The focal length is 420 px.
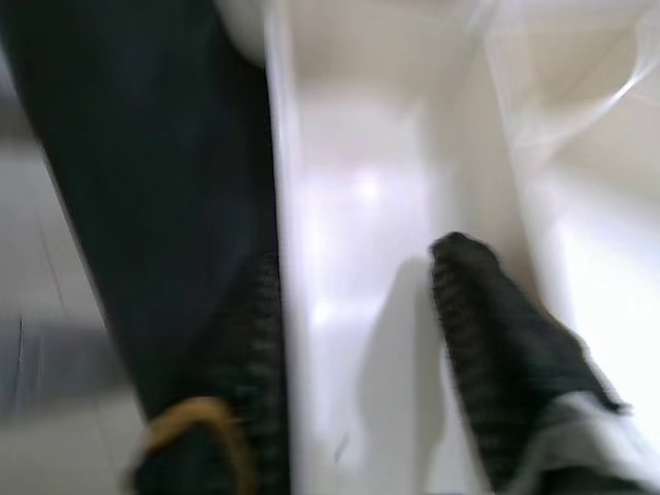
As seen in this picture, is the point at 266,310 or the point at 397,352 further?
the point at 397,352

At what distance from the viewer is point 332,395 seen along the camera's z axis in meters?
0.10

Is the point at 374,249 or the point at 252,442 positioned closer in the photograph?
the point at 252,442

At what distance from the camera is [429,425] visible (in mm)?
100

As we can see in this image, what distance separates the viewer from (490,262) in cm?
7.9

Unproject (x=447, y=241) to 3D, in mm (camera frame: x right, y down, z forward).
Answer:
(26, 0, 91)

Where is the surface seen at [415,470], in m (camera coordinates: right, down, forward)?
(0.020, 0.053, 0.097)

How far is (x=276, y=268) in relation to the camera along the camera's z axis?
8.1 centimetres

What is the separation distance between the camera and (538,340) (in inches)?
2.38

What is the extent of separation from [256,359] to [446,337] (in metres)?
0.04

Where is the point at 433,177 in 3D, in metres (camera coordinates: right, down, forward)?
(0.031, -0.019, 0.124)

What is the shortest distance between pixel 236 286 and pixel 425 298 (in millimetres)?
55

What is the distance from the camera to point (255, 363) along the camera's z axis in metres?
0.06

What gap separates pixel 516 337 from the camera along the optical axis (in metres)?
0.06

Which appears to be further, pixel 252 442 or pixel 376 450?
pixel 376 450

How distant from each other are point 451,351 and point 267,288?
40 millimetres

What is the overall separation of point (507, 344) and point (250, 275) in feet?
0.15

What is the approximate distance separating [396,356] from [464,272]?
0.03m

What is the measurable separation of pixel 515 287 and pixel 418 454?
51mm

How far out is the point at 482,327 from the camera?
0.07 meters

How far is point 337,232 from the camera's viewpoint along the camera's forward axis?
4.50 inches
